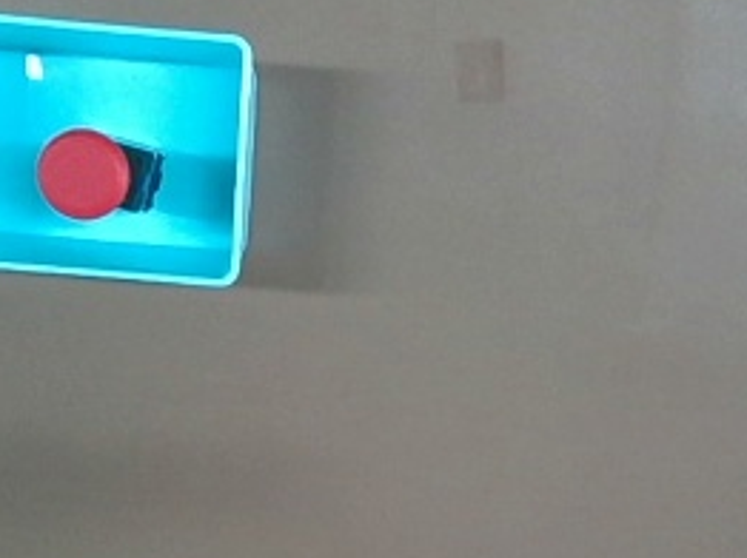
With 12 o'clock as straight ahead, which is closer to the direction of the red button @ (84, 169) for a viewer in front of the camera looking back at it: 9 o'clock or 3 o'clock? 3 o'clock
Which side edge of the image is the blue box @ (1, 83) close to, right or left? left
